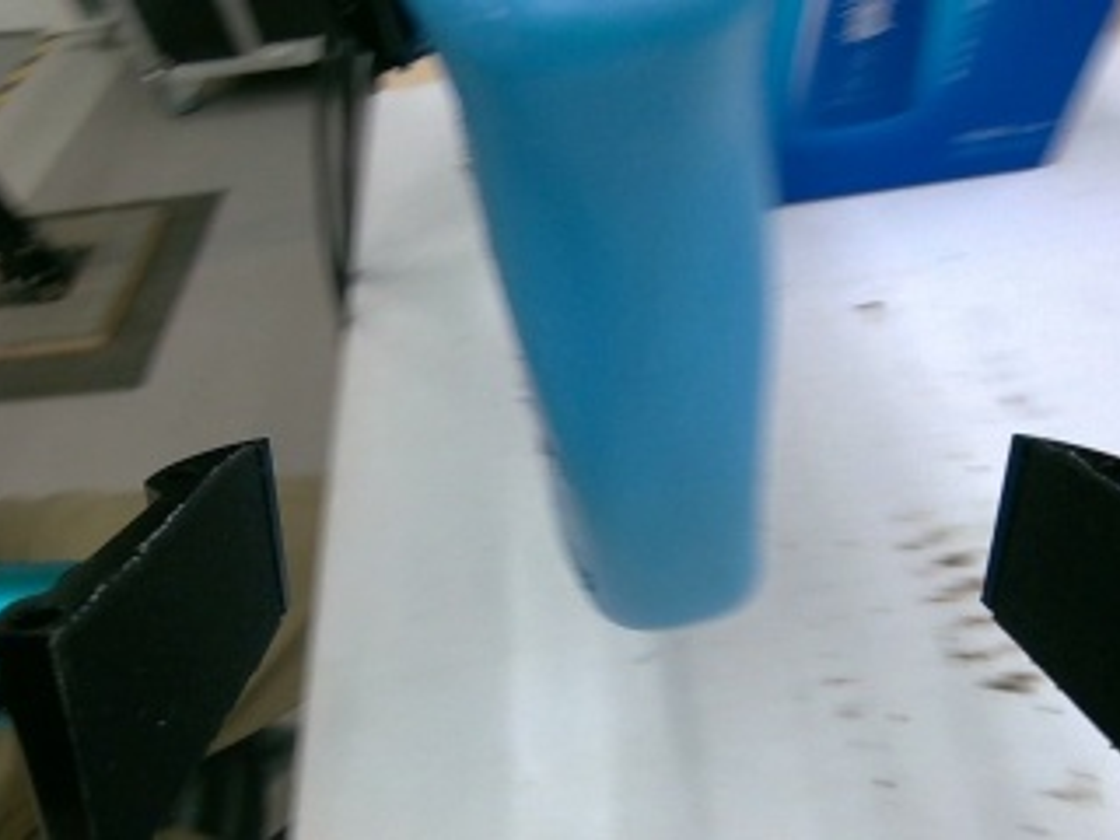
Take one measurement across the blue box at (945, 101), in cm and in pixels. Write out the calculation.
Real span ≈ 15.6 cm
Edges: (768, 101), (1069, 101)
Apparent span = 1069 − 768 = 301 px
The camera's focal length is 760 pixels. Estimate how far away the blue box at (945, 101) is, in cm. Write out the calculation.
Distance = focal length × real span / apparent span = 760 × 15.6 / 301 = 39.4 cm
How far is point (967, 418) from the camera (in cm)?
31.5
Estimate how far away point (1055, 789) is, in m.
0.23
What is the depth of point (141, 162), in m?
1.87
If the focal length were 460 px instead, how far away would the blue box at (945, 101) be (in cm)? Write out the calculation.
Distance = focal length × real span / apparent span = 460 × 15.6 / 301 = 23.8 cm
